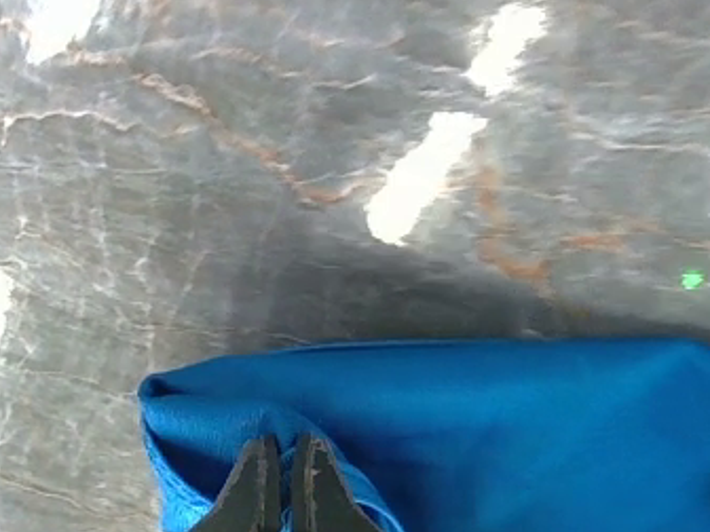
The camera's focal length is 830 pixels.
[request] Camera-to-spot at pixel column 279, row 45 range, in cm?
[reply] 16.6 centimeters
[request] Compute the depth of the napkin @ column 563, row 463 in camera coordinates. Answer in cm.
[reply] 21.5 centimeters
[request] Distance of the spot at pixel column 584, row 180 from the lens, in cm?
[reply] 17.9 centimeters
[request] Is the spot at pixel column 468, row 311 nearer than 8 centimeters to the camera or not?
[reply] no
[request] Tell me how far into the scene the spot at pixel column 269, row 224 sits, measured from the camera. Answer in cm.
[reply] 18.7 centimeters
[request] Estimate the distance that separates the spot at pixel column 279, row 210 and the napkin @ column 563, row 463. Answer in cm.
[reply] 10.0 centimeters
[request] Report the point-to-point distance between the spot at pixel column 584, row 180 and the spot at pixel column 258, row 146. Answer in cm.
[reply] 6.8 centimeters
